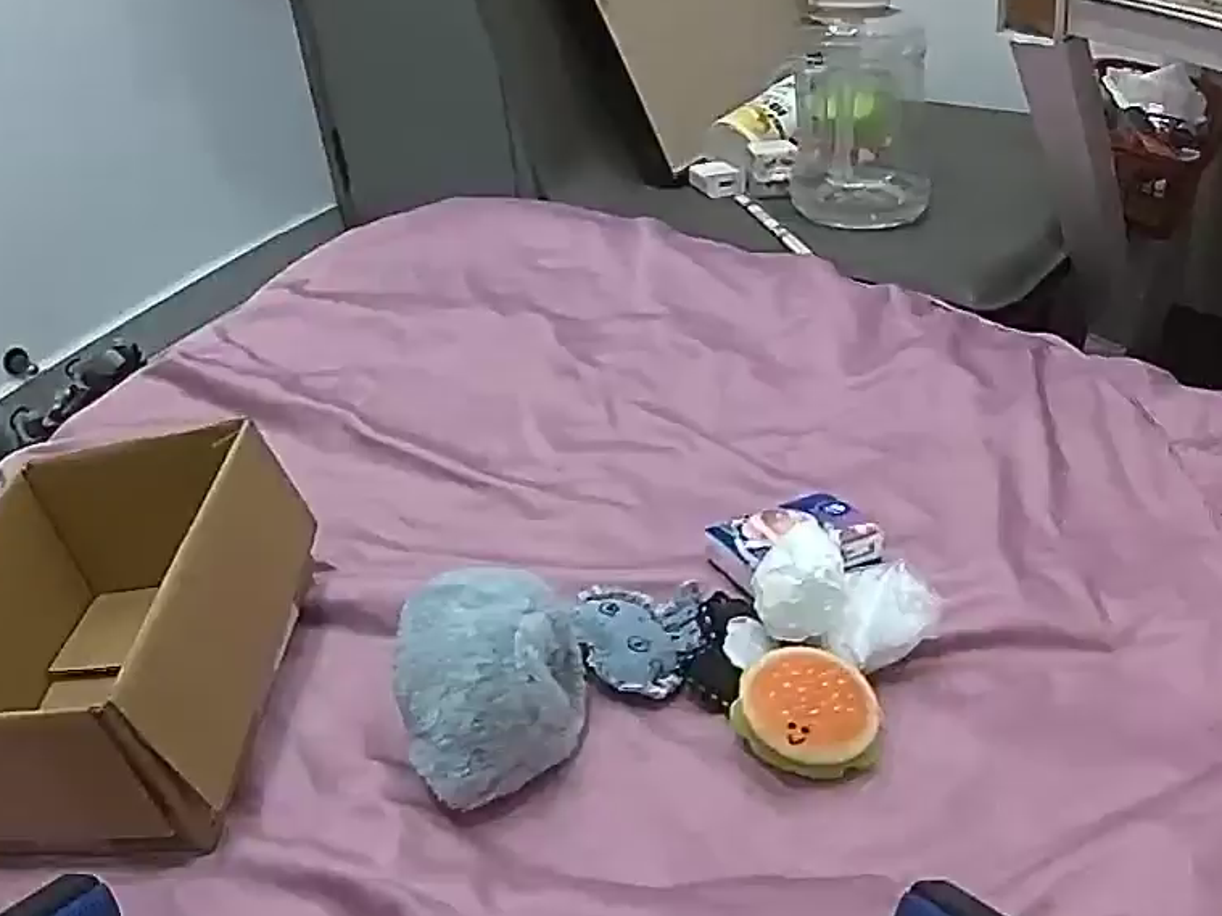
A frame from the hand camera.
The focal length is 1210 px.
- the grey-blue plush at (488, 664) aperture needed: 7.6 cm.
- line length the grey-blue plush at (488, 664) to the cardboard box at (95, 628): 28.3 cm.
